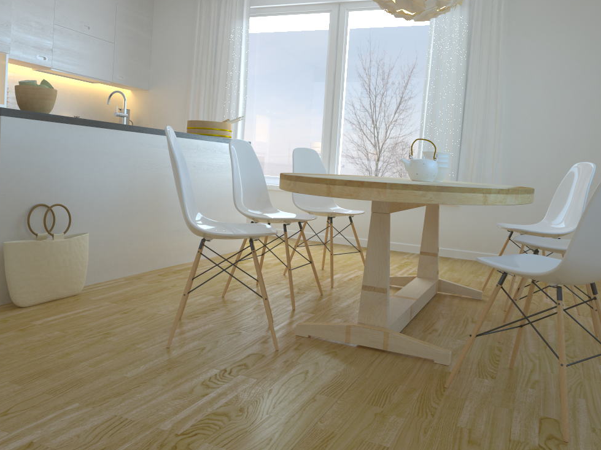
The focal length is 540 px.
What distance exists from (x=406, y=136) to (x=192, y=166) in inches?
90.4

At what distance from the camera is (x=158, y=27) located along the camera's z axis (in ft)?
20.6

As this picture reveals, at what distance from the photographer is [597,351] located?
2.53 metres

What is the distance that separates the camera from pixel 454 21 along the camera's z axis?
191 inches

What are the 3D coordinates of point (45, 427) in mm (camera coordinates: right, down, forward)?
(-703, 555, 1545)

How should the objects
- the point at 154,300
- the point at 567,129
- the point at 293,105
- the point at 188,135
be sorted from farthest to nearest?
the point at 293,105, the point at 567,129, the point at 188,135, the point at 154,300

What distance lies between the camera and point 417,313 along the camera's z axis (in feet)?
9.85

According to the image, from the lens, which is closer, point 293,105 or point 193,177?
point 193,177

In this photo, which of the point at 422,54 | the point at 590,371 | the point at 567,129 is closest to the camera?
the point at 590,371

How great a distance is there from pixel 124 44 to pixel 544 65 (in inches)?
170

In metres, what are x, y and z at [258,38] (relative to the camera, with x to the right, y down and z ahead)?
(-0.47, -2.05, 5.86)

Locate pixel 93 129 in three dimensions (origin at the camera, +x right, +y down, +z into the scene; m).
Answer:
(-1.17, -0.55, 3.06)

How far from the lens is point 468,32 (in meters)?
4.84

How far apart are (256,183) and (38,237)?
1232mm

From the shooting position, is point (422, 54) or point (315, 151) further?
point (422, 54)

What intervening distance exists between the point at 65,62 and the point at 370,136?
3092 millimetres

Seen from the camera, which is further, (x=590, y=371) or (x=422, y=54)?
(x=422, y=54)

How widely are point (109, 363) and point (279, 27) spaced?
4583 millimetres

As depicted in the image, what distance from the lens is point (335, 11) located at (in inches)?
214

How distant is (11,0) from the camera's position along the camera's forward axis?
4.43 metres

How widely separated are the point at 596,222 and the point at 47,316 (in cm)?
228

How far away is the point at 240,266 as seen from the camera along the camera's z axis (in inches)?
158

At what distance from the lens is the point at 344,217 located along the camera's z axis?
18.1 feet
